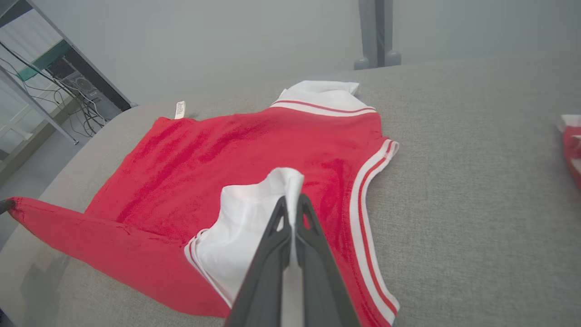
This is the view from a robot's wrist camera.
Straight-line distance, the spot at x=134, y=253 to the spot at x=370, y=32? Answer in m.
around 0.644 metres
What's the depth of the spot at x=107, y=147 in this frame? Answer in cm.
around 46.8 centimetres
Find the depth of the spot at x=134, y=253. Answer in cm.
around 21.1 centimetres
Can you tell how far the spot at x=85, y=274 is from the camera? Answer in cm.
around 27.7 centimetres
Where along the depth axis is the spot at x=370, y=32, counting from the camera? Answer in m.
around 0.537 metres
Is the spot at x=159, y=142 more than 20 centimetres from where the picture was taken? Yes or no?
yes
